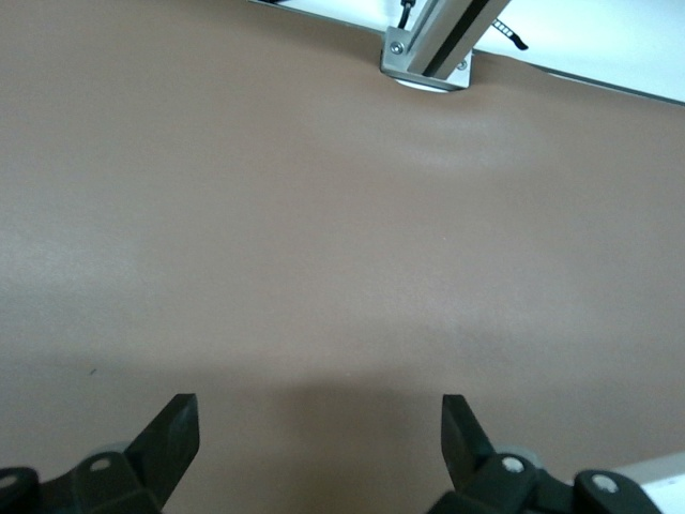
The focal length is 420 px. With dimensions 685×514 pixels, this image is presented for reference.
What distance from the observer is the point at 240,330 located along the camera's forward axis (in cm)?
31.5

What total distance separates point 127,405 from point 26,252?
0.431 feet

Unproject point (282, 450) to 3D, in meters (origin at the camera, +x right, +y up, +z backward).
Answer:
(-0.048, -0.142, -0.311)

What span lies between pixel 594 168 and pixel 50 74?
47.0 centimetres

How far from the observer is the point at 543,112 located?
0.388 metres

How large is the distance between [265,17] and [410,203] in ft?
0.655

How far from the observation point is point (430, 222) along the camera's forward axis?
355mm

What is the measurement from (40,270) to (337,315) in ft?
0.716

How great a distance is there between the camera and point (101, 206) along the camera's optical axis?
307 mm

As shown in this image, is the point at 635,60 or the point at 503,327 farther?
the point at 635,60

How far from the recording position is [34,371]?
0.286 metres

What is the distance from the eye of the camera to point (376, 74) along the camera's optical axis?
0.361m

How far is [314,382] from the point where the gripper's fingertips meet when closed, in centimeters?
16.1

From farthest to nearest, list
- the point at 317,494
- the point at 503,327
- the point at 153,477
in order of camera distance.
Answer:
the point at 503,327 > the point at 317,494 > the point at 153,477

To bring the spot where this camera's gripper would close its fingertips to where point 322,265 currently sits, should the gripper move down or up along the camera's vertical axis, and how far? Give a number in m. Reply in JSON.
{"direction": "up", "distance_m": 0.060}

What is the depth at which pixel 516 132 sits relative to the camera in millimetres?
381

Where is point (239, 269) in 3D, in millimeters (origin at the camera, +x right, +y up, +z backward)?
(-82, -6, -320)

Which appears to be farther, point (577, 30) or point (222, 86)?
point (577, 30)

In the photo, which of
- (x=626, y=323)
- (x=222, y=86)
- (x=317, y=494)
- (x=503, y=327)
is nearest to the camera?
(x=317, y=494)

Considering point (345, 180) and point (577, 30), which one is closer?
point (345, 180)

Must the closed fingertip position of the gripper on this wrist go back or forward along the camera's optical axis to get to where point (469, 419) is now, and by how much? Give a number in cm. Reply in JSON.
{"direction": "back", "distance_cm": 3.5}

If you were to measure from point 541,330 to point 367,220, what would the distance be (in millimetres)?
181

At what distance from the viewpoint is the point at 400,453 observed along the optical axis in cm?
32.7

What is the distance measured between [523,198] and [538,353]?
0.454ft

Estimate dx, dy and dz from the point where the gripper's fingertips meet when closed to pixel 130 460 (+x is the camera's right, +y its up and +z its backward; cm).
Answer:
(-4.9, 0.7, 5.1)

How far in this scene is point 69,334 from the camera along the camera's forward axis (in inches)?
11.53

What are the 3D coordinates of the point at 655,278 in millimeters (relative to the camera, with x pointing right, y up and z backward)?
(295, -16, -391)
